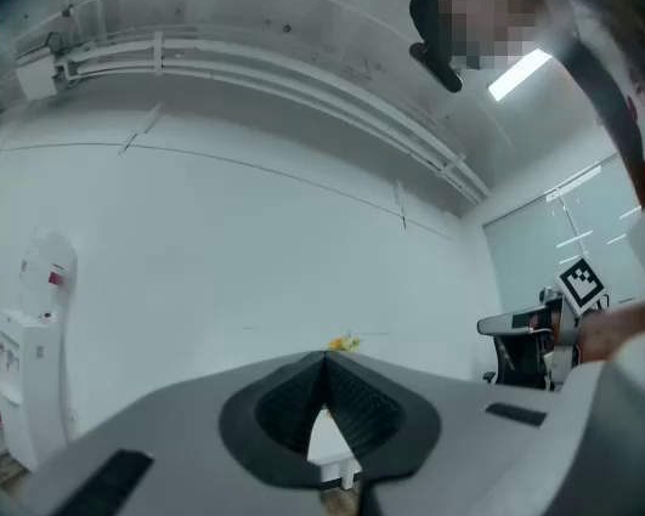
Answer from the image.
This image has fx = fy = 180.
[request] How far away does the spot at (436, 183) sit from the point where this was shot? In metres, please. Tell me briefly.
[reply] 2.255 m.
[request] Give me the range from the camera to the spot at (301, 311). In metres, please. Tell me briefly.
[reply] Roughly 0.955 m from the viewpoint.
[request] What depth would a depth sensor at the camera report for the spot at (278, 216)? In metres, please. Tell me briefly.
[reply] Estimated at 1.086 m.
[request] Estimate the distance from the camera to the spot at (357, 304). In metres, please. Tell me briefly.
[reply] About 1.106 m from the camera.
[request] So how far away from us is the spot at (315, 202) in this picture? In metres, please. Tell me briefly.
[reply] About 1.235 m.
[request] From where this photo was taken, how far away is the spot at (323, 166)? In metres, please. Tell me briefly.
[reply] It's about 1.424 m away.
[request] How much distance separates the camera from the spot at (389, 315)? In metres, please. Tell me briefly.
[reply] 1.177 m from the camera.
